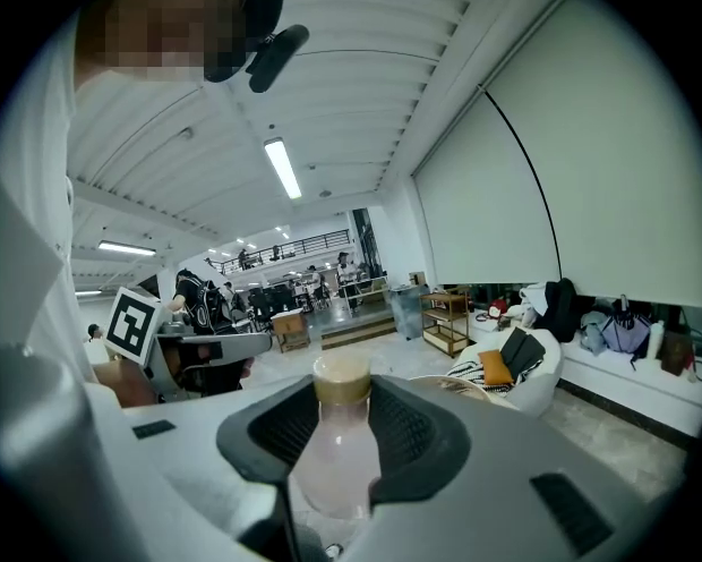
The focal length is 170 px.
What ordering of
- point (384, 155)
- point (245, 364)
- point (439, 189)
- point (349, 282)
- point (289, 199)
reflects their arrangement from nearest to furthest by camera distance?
point (245, 364), point (439, 189), point (384, 155), point (289, 199), point (349, 282)

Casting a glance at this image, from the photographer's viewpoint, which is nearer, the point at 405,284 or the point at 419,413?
the point at 419,413

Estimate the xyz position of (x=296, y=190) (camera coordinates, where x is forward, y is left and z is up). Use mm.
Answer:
(2178, 757, 1262)

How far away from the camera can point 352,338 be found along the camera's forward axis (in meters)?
2.897

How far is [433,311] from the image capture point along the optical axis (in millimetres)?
2160

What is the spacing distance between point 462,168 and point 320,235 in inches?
150.78

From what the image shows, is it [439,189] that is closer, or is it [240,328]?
[439,189]

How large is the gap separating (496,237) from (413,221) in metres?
1.328

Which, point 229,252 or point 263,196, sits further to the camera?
point 229,252

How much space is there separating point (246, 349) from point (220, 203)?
311.9 centimetres

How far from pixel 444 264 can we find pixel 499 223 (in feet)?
3.377

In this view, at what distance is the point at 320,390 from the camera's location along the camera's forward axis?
0.285 ft

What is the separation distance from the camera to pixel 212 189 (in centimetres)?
183.9

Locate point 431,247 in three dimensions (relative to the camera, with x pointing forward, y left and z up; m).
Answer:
(2.478, -1.243, 0.521)

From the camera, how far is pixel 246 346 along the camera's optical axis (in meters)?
0.173

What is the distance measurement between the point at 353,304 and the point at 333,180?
9.161 ft

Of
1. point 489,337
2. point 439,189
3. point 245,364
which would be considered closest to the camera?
point 245,364

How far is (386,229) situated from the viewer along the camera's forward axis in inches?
141.63

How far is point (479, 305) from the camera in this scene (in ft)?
6.126

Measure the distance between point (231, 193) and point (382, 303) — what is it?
12.866ft

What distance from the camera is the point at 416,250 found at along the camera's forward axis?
2664 mm

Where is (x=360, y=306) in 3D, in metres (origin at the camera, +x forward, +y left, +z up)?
(4.484, -0.257, -0.677)

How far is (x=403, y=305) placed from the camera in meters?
2.431
